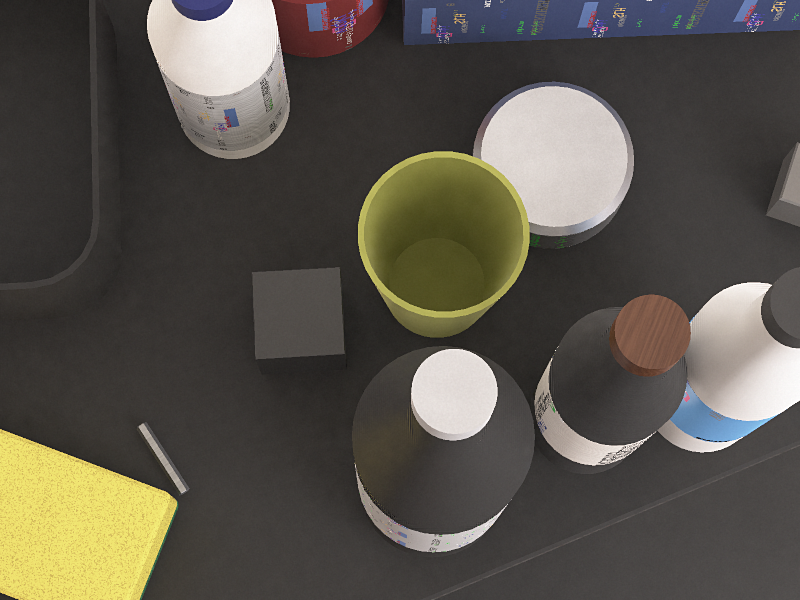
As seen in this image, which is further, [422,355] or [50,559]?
[50,559]

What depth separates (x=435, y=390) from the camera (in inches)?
22.99

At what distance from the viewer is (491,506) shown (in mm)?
685

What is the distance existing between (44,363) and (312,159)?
181mm

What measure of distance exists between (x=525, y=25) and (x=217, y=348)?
0.789 feet

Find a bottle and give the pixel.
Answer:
(611, 384)

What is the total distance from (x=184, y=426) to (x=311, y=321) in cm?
9.5

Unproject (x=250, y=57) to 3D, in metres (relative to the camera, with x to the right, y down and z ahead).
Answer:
(-0.071, -0.115, 0.794)

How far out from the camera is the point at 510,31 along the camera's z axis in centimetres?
91.6

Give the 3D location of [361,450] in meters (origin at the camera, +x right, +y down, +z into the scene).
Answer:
(-0.016, 0.062, 0.687)

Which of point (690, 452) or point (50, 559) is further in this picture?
point (690, 452)

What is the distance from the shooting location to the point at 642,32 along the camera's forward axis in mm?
926

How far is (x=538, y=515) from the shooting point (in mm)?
875

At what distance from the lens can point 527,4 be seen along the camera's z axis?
880mm

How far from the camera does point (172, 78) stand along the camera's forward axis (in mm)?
811

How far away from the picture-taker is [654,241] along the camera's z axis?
0.91 m

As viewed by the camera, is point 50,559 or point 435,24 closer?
point 50,559

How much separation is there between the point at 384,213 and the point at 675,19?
0.21m
